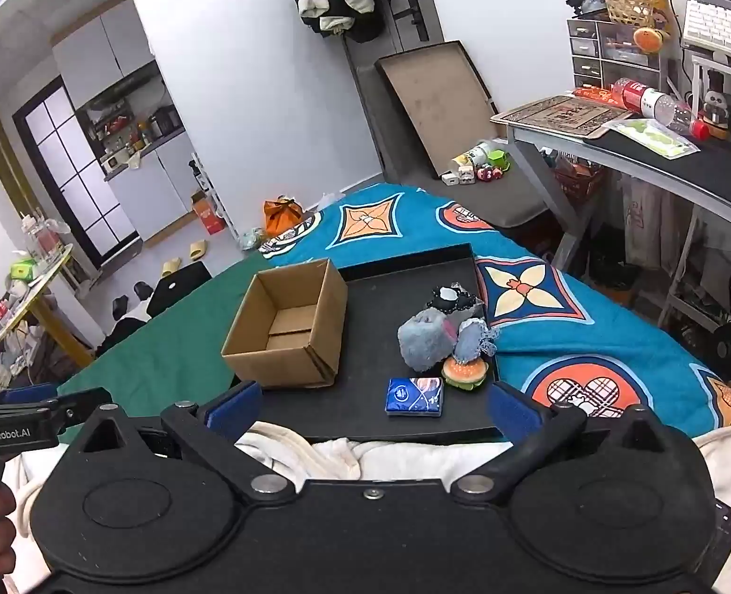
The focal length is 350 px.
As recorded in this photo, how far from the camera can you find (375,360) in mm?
488

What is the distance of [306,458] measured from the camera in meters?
0.358

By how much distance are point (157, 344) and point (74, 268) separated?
2.695 metres

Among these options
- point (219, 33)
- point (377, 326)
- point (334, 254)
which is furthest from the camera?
point (219, 33)

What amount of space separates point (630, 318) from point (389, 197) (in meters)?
0.596

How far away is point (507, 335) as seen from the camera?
446 millimetres

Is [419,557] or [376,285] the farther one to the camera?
[376,285]

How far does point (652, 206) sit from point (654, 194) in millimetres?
27

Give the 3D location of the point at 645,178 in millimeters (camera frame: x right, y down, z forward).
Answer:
(336, -144, 307)

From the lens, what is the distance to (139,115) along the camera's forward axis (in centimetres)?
214.3

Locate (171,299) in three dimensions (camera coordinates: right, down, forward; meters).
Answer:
(-0.771, 0.011, 1.246)

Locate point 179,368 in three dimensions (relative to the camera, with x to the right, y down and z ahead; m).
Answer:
(-0.367, 0.140, 0.616)

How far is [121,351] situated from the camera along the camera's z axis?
727 mm

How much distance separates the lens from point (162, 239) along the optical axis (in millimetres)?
2423

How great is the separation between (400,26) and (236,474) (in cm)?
142.1

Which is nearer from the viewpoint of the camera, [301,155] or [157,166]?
[301,155]

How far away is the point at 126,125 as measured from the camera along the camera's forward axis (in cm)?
210.7

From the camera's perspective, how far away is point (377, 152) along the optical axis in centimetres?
177.7

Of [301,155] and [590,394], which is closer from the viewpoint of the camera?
[590,394]

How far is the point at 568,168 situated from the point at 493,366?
482mm

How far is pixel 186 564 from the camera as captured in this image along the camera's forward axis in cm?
3.4

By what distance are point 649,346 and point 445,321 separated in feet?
0.924

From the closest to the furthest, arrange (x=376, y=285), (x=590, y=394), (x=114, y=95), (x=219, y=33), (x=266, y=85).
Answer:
(x=590, y=394) < (x=376, y=285) < (x=219, y=33) < (x=266, y=85) < (x=114, y=95)
